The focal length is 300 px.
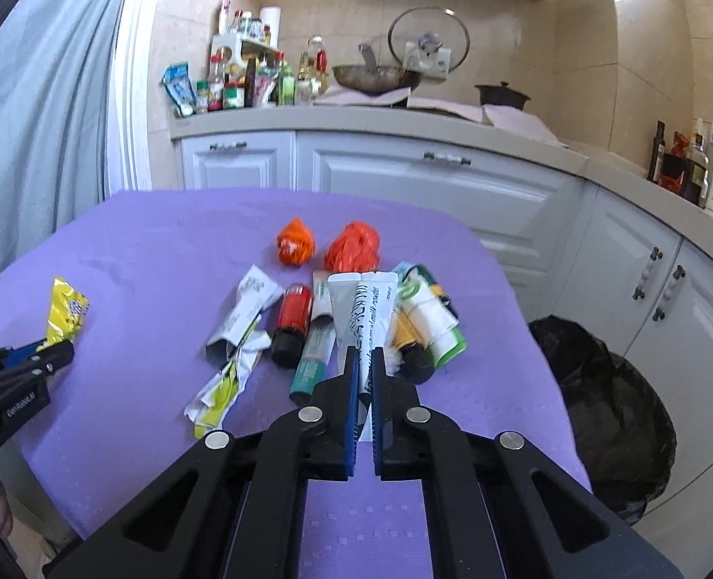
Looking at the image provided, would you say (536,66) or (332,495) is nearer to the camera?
(332,495)

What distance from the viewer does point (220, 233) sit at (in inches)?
14.69

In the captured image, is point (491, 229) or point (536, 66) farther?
point (536, 66)

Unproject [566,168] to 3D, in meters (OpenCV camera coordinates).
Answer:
(0.553, -0.319, 0.599)

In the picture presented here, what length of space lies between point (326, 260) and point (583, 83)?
1.161 metres

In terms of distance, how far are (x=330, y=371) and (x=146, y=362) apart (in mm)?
141

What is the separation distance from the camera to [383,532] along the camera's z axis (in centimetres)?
10.7

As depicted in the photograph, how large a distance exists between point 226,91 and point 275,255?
0.706m

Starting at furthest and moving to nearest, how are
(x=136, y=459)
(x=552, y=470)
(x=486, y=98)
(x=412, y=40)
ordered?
1. (x=412, y=40)
2. (x=486, y=98)
3. (x=136, y=459)
4. (x=552, y=470)

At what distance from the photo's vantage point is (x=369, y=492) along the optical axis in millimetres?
126

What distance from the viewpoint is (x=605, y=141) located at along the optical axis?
599mm

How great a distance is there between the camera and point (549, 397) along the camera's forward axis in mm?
170

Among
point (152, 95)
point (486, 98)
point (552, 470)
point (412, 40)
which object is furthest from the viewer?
point (412, 40)

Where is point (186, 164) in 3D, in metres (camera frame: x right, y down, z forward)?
(-0.531, -0.383, 0.759)

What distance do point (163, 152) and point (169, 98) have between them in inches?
6.86

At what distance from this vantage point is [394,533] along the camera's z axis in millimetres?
106

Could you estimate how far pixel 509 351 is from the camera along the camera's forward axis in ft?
0.693

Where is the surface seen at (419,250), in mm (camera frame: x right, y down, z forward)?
(77, -47, 356)

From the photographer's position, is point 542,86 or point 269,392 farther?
point 542,86

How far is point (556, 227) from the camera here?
27.78 inches

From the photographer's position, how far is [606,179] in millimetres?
503

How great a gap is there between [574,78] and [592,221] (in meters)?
0.667

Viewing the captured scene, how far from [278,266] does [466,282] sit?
0.198 m
